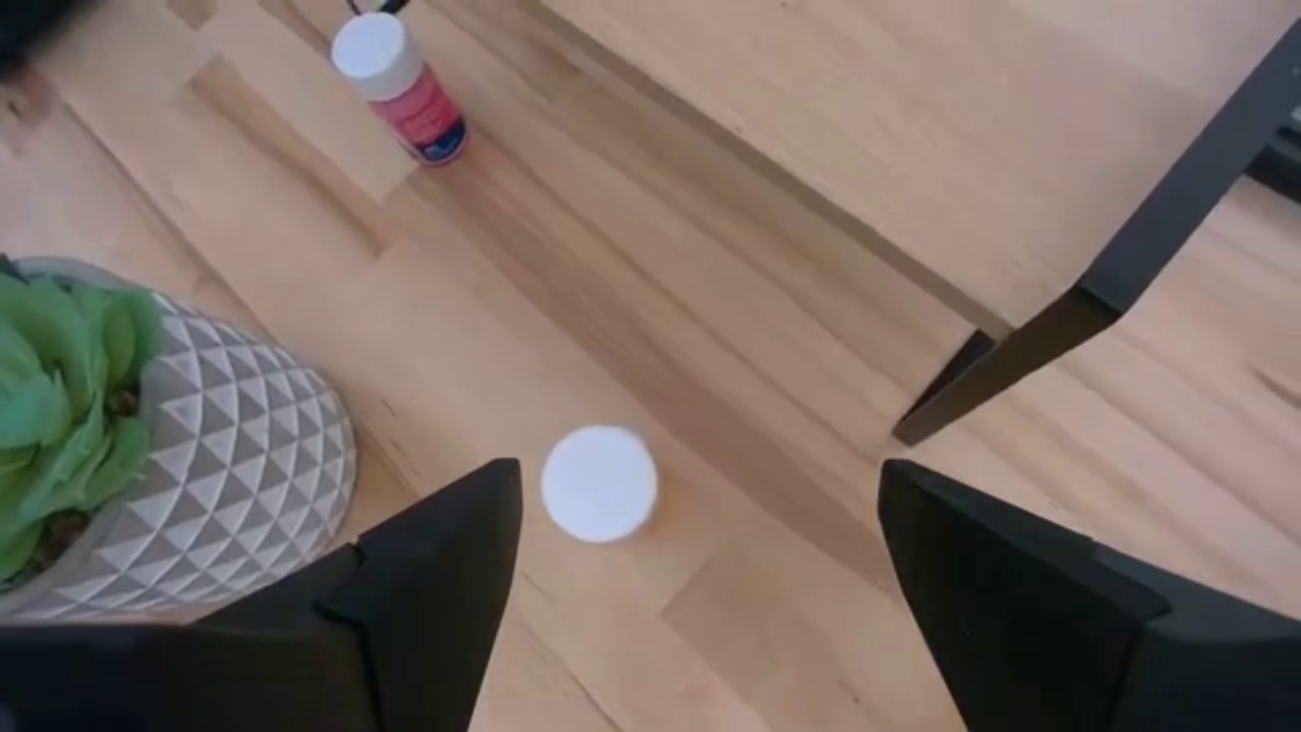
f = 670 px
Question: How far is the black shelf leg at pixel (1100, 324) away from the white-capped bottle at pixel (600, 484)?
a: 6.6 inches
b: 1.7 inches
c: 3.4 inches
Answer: a

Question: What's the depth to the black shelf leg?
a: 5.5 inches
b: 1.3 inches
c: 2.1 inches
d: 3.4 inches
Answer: a

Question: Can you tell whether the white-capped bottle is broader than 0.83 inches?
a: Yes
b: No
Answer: a

